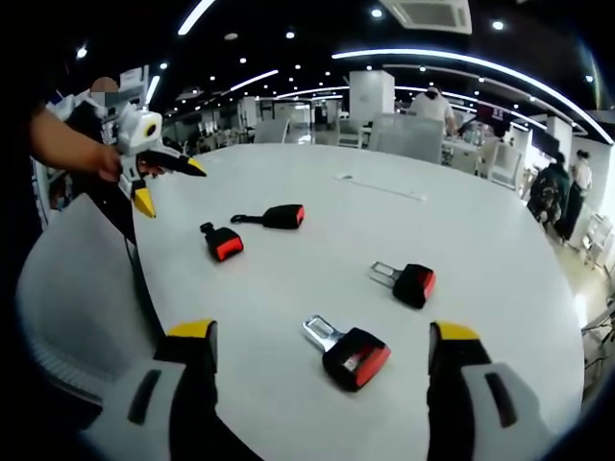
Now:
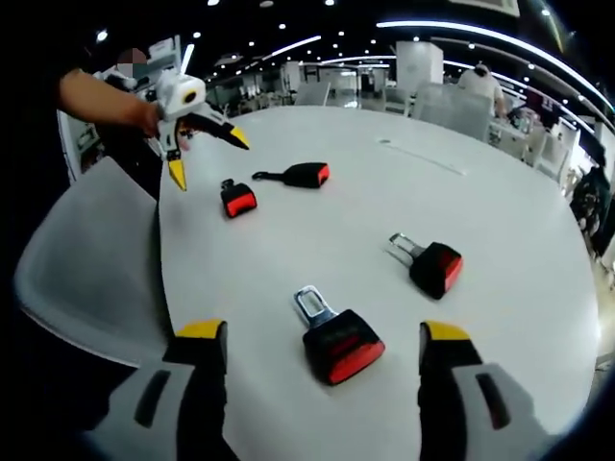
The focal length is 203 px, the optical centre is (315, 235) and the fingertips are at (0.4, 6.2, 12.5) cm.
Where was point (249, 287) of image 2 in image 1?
[256, 323]
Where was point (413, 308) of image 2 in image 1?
[402, 319]
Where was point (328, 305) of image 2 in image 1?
[335, 328]
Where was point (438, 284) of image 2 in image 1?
[419, 297]
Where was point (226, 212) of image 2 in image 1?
[214, 256]
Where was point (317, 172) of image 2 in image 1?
[295, 214]
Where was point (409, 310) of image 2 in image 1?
[400, 321]
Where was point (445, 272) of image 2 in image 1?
[423, 286]
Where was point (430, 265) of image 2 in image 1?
[410, 283]
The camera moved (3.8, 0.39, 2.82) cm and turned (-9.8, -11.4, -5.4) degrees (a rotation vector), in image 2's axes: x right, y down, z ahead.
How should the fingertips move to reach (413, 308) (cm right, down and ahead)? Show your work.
In image 1: (402, 319)
Lens distortion: noticeable, but triangulation still works here
With the camera's turn undone = (402, 319) rotated by (9.8, 11.4, 5.4) degrees = (440, 297)
Shift in x = 440 − 413 = 27 px
Pixels from centre = 440 − 315 = 125 px
Depth = (focal length × move right − pixels from centre × move ahead) / shift = (203 × 3.8 − 125 × 2.82) / 27 = (771.4 − 352.5) / 27 = 418.9 / 27 = 15.5 cm
Right of the camera ≈ 8.7 cm
Down from the camera ≈ 6.5 cm
Offset = (right, down, depth) − fingertips = (8.7, 6.5, 15.5) − (0.4, 6.2, 12.5) = (8.3, 0.3, 3.0) cm
Between the fingers? no
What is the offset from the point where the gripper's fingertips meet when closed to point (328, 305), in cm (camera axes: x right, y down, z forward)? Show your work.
In image 1: (335, 328)
Lens distortion: small
With the camera's turn undone = (335, 328) rotated by (9.8, 11.4, 5.4) degrees = (367, 294)
Shift in x = 367 − 328 = 39 px
Pixels from centre = 367 − 315 = 52 px
Depth = (focal length × move right − pixels from centre × move ahead) / shift = (203 × 3.8 − 52 × 2.82) / 39 = (771.4 − 146.64) / 39 = 624.76 / 39 = 16.0 cm
Right of the camera ≈ 1.1 cm
Down from the camera ≈ 5.8 cm
Offset = (right, down, depth) − fingertips = (1.1, 5.8, 16.0) − (0.4, 6.2, 12.5) = (0.7, -0.4, 3.5) cm
Between the fingers? no
